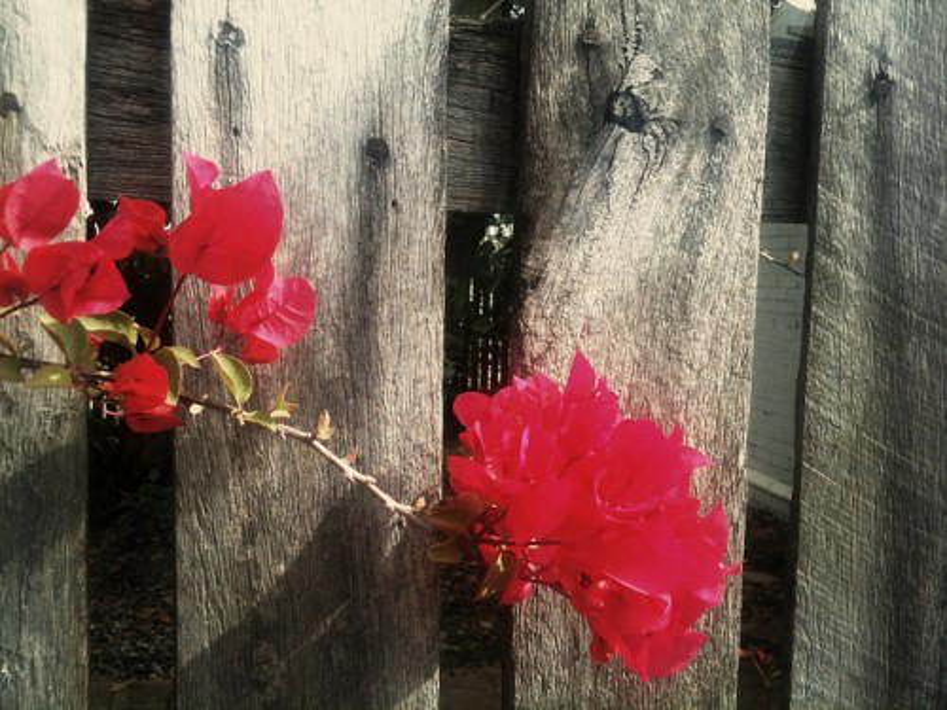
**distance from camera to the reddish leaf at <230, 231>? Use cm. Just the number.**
48.5

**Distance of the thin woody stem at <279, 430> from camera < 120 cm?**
yep

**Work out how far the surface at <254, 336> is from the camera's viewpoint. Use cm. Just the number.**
51.4

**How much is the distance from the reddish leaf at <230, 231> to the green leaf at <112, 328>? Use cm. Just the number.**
6.9

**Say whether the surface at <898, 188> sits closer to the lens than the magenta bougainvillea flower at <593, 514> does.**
nope

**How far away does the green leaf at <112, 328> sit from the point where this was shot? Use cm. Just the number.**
51.7

